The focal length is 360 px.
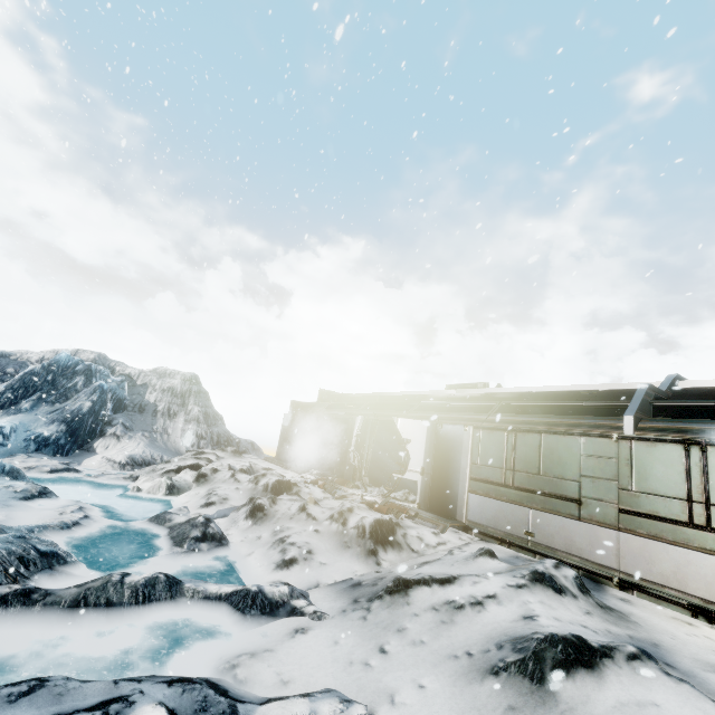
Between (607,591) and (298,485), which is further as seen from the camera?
(298,485)

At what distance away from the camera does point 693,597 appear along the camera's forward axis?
19.4 ft

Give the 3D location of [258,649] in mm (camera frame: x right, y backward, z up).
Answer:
(-1315, -4754, -3885)

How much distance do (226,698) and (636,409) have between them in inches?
339

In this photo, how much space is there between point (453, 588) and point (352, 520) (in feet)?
11.7

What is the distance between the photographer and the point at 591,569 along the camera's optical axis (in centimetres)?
714

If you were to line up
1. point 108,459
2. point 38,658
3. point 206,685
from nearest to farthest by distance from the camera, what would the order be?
point 206,685, point 38,658, point 108,459

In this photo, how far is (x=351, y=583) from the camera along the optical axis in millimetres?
6797

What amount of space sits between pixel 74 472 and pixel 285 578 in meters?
11.6

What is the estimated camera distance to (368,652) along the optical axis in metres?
4.60

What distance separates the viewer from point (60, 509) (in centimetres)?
903

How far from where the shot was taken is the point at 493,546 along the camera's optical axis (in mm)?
8680

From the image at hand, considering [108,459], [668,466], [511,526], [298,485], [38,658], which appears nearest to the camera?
[38,658]

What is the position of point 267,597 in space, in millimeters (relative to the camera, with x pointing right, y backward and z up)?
(-1463, -5816, -3899)

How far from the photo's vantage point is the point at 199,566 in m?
7.32

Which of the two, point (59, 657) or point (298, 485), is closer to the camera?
point (59, 657)

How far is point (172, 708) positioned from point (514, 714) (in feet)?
10.7

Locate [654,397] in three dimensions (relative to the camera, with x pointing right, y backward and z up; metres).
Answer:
(7.13, -8.59, -0.95)

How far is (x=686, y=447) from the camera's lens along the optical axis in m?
6.44

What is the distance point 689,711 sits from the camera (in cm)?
330

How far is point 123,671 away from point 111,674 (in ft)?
0.41

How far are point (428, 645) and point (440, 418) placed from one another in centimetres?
789

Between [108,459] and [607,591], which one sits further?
[108,459]
